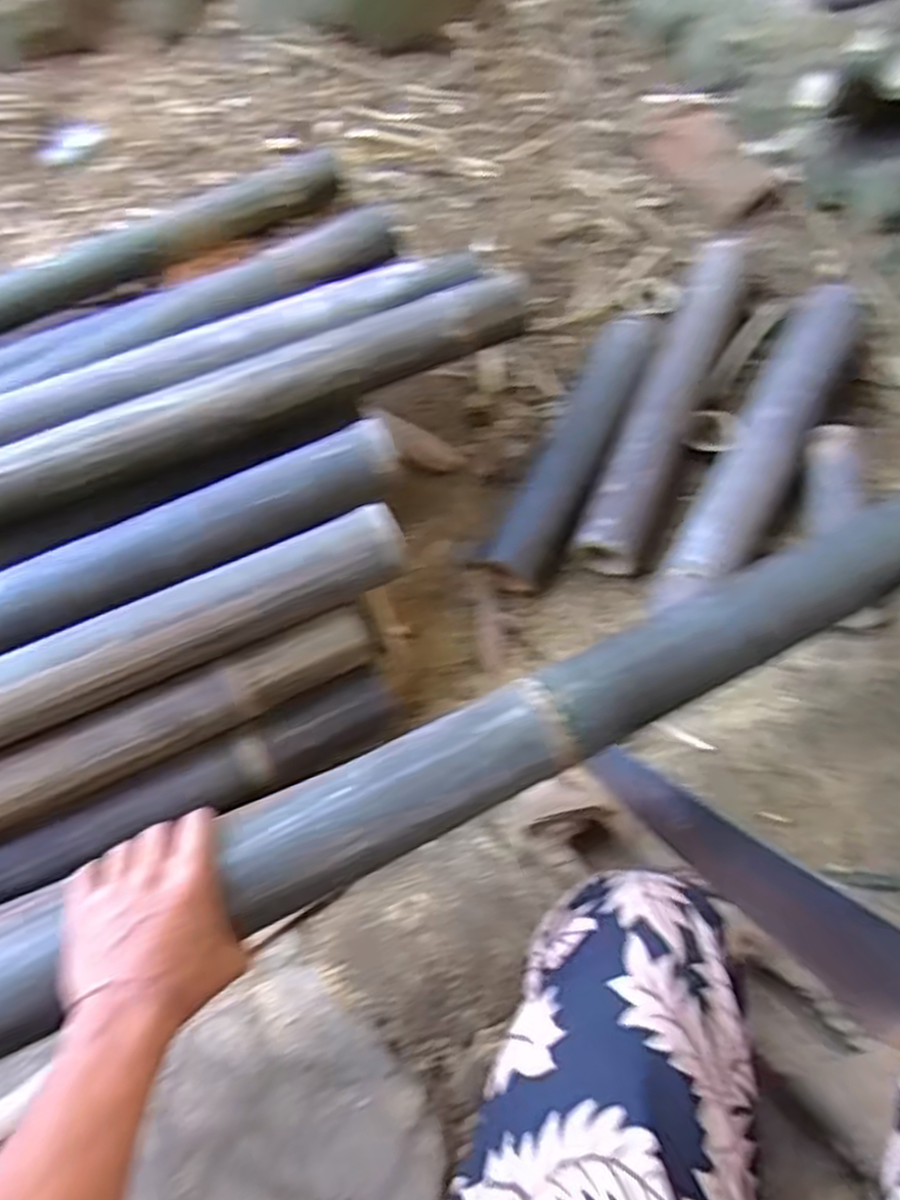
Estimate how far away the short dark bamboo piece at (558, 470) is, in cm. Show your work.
Edges: (649, 315), (503, 588)
Physical span ≈ 37.6 cm
Span in the image = √((649 - 503)² + (588 - 315)²) = 310 px
Focal length ≈ 820 px
Depth = focal length · physical span / span in the image = 820 · 37.6 / 310 = 99.5 cm
